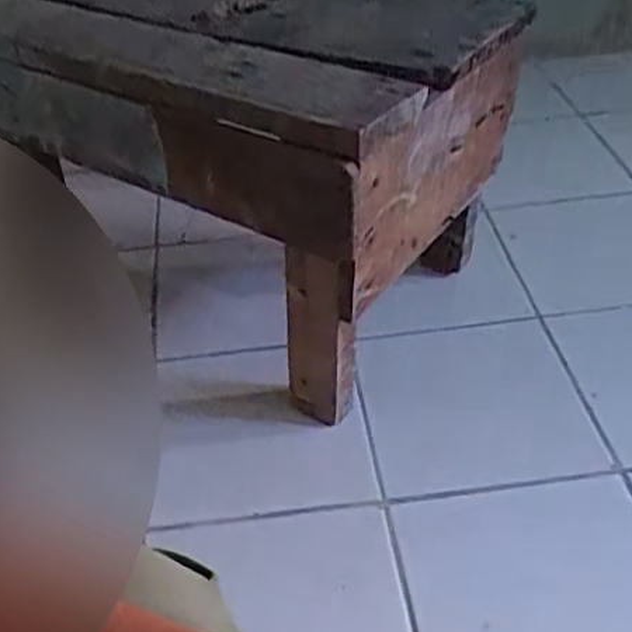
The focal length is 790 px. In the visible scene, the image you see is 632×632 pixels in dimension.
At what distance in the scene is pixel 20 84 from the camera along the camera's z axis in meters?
0.75

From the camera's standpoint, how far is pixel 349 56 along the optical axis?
0.66 m

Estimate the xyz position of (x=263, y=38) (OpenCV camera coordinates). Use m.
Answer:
(-0.048, -0.256, 0.720)

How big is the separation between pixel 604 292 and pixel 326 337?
2.039ft

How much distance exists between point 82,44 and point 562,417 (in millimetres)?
610

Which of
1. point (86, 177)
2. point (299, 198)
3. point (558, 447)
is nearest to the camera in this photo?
point (299, 198)

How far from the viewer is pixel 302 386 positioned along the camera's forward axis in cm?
77.0

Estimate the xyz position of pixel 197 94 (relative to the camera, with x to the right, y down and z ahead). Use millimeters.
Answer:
(-98, -182, 643)

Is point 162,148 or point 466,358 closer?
point 162,148

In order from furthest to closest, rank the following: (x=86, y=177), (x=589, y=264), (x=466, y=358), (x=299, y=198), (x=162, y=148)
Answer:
(x=589, y=264)
(x=86, y=177)
(x=466, y=358)
(x=162, y=148)
(x=299, y=198)

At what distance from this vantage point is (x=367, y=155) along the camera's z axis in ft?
1.95

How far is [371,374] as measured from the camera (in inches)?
34.99

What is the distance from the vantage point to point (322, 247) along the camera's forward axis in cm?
61.7

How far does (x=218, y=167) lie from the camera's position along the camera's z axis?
25.57 inches

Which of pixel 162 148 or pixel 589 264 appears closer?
pixel 162 148

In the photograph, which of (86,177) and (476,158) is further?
(86,177)

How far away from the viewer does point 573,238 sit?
3.697 feet

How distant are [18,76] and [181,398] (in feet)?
1.21

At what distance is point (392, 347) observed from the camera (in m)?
0.89

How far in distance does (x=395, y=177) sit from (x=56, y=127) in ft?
1.12

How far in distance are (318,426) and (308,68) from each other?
1.122ft

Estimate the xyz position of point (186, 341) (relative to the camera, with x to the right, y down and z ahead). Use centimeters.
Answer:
(-14.9, 3.0, 90.2)

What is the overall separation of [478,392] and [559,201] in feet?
1.19
